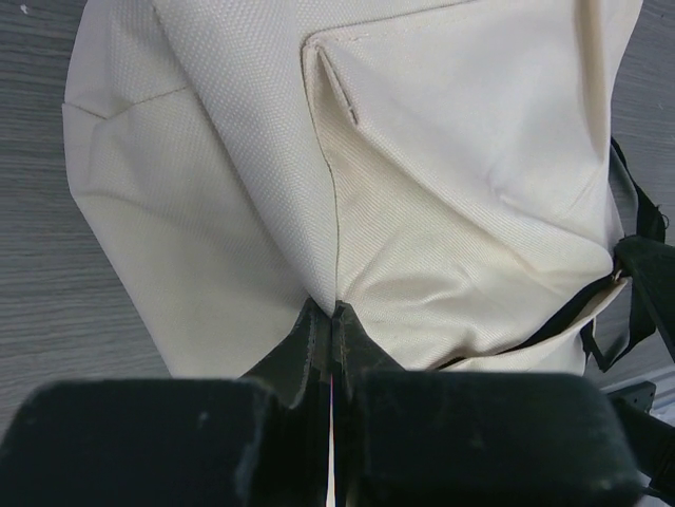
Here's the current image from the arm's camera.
Prompt: nearer the camera? pixel (175,294) or pixel (51,181)
Response: It looks like pixel (175,294) is nearer.

Prompt: what is distance between pixel (218,223) and pixel (20,320)
Response: Roughly 13.8 cm in a straight line.

Prompt: Tell me the distance from the viewpoint to pixel (136,262).
Response: Estimated at 14.1 cm.

